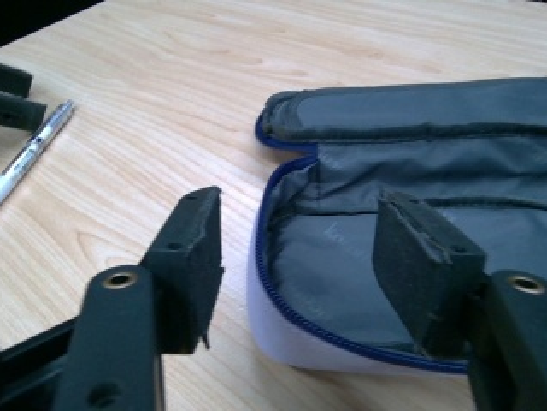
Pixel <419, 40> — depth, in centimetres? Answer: Approx. 35.5 cm.
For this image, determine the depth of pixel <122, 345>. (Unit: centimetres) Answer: Approx. 5.1 cm.
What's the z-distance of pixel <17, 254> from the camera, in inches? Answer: Approx. 8.6 in.
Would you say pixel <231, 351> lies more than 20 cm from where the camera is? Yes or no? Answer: No.
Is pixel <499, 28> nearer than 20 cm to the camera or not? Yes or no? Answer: No.
